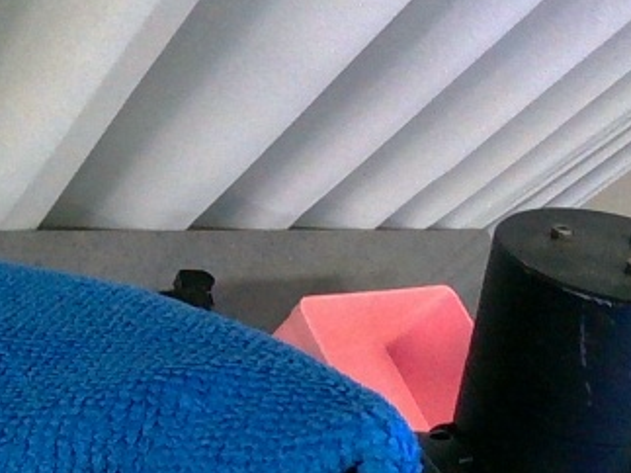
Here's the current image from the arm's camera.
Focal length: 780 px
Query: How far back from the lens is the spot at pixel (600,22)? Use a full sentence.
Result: The spot at pixel (600,22) lies at roughly 0.797 m from the camera.
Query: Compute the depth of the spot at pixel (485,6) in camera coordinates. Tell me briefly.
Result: The depth of the spot at pixel (485,6) is 0.675 m.
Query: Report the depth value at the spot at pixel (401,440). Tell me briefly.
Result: The spot at pixel (401,440) sits 0.088 m from the camera.
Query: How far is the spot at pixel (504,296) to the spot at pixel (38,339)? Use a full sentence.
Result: The straight-line distance between the spot at pixel (504,296) and the spot at pixel (38,339) is 0.109 m.
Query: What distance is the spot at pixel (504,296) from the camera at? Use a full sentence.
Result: From the viewpoint of this photo, the spot at pixel (504,296) is 0.185 m away.
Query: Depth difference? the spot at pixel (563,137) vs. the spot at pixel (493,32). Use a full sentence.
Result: The difference in camera distance, the spot at pixel (563,137) minus the spot at pixel (493,32), is 0.374 m.
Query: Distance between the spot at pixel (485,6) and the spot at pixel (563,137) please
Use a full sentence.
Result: The spot at pixel (485,6) and the spot at pixel (563,137) sit about 0.451 m from each other.
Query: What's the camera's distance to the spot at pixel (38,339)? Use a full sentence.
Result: In camera coordinates, the spot at pixel (38,339) has a depth of 0.125 m.
